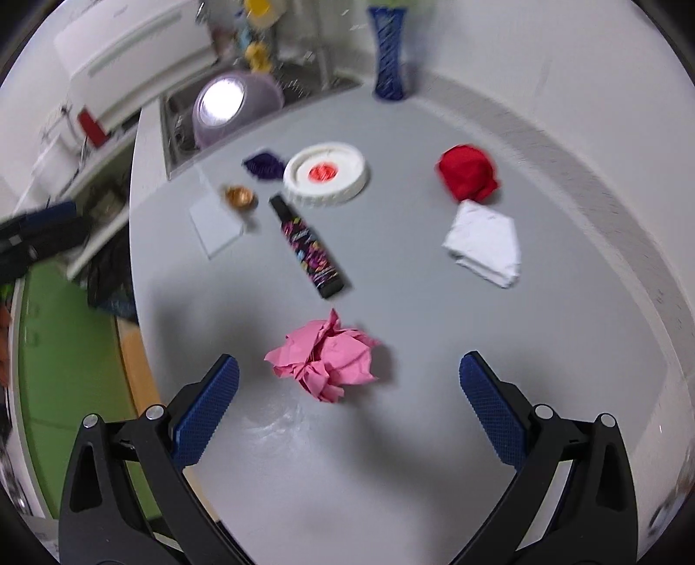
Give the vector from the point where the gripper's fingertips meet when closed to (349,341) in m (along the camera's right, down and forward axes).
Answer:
(0.000, 0.002, 0.038)

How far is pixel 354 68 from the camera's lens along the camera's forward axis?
45.7cm

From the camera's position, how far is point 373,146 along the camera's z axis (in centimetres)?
32.0

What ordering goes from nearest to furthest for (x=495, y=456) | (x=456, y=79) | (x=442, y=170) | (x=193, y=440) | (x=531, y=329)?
(x=193, y=440) < (x=495, y=456) < (x=531, y=329) < (x=442, y=170) < (x=456, y=79)

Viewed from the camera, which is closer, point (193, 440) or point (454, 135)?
point (193, 440)

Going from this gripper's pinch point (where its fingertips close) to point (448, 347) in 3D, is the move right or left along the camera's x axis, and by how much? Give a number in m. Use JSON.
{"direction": "right", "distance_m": 0.081}

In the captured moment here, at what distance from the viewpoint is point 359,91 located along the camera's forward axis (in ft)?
1.333

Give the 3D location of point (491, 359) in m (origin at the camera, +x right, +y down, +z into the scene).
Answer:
(0.121, 0.065, 0.194)

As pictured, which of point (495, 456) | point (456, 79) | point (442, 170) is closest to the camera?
point (495, 456)

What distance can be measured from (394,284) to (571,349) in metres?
0.192

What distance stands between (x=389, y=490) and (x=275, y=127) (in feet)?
1.584

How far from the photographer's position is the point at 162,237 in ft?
0.950

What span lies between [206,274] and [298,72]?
22.15 inches

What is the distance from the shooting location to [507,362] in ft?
0.625

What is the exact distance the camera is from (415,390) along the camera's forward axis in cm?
19.1

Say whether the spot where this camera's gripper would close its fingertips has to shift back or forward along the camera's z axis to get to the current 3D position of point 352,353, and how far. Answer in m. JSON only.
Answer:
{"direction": "forward", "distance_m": 0.035}

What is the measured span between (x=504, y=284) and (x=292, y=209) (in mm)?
229

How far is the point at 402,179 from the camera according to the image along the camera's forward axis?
28.8 centimetres

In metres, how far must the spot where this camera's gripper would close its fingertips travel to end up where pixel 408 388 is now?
0.091

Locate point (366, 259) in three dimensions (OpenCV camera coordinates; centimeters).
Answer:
(1.7, -2.0, 24.5)

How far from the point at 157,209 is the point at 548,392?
0.529 meters

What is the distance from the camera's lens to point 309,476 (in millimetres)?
167

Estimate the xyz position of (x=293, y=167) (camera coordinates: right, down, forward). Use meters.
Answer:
(-0.064, -0.136, 0.293)

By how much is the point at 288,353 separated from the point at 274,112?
0.414 metres

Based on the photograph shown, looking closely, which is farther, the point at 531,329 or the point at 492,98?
the point at 492,98

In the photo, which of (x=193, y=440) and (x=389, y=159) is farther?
(x=389, y=159)

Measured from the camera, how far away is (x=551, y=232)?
0.788ft
